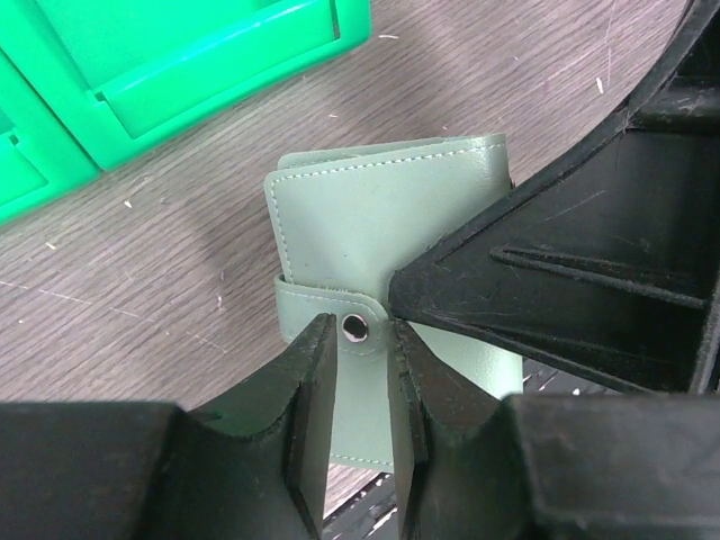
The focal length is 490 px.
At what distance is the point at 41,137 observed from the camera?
157 millimetres

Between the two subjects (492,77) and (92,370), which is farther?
(492,77)

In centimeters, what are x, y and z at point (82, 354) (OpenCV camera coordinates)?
(-11.7, 3.6, 20.6)

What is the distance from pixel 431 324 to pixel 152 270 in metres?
0.134

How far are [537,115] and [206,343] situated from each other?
20.4cm

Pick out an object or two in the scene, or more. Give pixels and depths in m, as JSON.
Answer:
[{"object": "holder", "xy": [386, 214], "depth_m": 0.142}]

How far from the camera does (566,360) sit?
11.6cm

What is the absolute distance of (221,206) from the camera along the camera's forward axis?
218 millimetres

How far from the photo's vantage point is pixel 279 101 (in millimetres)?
223

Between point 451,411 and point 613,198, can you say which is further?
point 613,198

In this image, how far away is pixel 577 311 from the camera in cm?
11.8

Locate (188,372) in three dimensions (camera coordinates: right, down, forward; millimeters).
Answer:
(-76, 46, 217)

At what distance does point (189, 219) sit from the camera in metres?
0.215

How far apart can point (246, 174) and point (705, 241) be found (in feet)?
0.579

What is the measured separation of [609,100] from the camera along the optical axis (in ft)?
0.883

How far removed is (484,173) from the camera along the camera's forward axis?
0.130m

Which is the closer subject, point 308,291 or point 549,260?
point 549,260

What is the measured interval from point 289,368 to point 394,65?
18.5 centimetres
